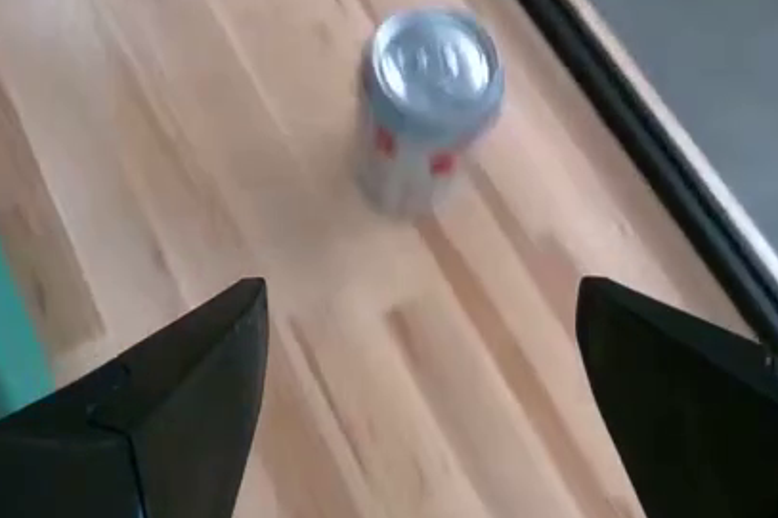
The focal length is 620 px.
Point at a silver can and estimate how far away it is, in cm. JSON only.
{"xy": [431, 65], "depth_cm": 25.9}
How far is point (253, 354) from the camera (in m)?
0.095
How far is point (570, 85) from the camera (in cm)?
40.0
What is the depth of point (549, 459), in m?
0.326
